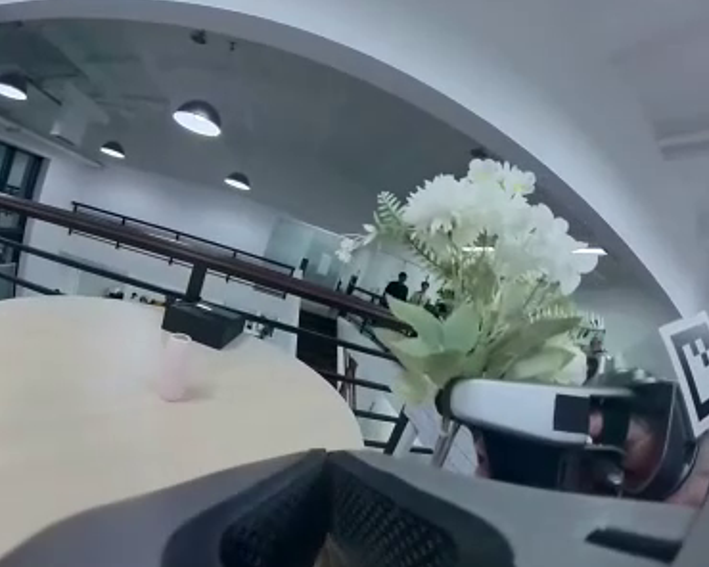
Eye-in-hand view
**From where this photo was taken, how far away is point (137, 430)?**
0.339 meters

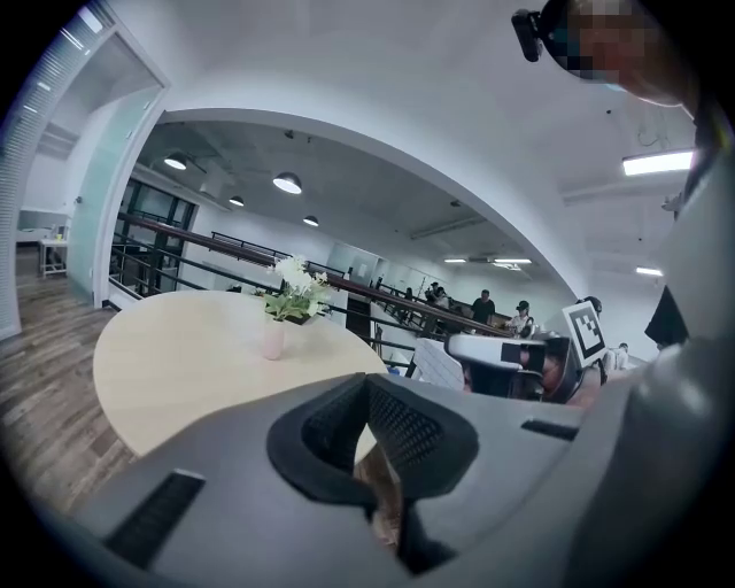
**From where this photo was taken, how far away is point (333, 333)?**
0.843 meters

